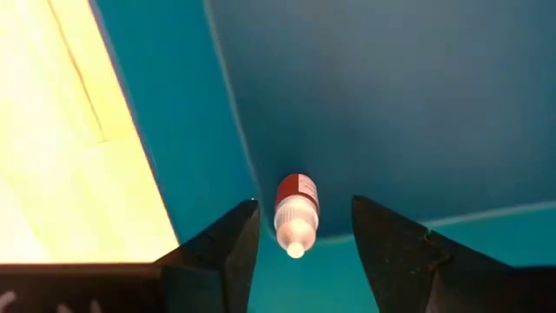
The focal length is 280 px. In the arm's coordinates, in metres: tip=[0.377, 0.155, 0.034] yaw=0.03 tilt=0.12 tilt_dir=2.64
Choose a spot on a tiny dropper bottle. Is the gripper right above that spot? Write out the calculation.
Tiny dropper bottle: at (295, 211)
Where the gripper would land: (306, 191)
Offset right in the image ≈ -0.004 m
Offset up in the image ≈ -0.004 m
Image right, in the arm's axes = (cos(yaw), sin(yaw)) = (cos(0.03), sin(0.03)) = (1.000, 0.030)
Image up, in the arm's axes = (-sin(yaw), cos(yaw)) = (-0.030, 1.000)
Move = offset right · image right + offset up · image up = -0.004 · (1.000, 0.030) + (-0.004) · (-0.030, 1.000) = (-0.004, -0.004) m
Goal = tip + move = (0.377, 0.155) + (-0.004, -0.004) = (0.373, 0.151) m
Length of the move = √((-0.004)² + (-0.004)²) = 0.006 m
Lined up (within 0.02 m)? 0.006 < 0.02, so yes
